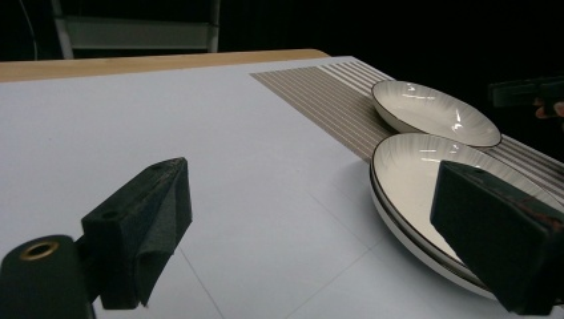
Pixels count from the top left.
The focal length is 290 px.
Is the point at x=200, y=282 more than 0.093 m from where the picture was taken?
Yes.
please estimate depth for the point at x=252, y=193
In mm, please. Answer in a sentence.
The point at x=252, y=193 appears at a camera distance of 248 mm.
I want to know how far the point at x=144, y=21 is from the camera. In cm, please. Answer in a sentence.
The distance between the lens and the point at x=144, y=21 is 142.9 cm.
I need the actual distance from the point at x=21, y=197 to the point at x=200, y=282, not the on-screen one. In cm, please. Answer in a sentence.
The segment joining the point at x=21, y=197 and the point at x=200, y=282 has a length of 13.8 cm.
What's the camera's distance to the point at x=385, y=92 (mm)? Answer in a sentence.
The point at x=385, y=92 lies at roughly 464 mm from the camera.
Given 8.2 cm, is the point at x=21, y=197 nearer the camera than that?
No.
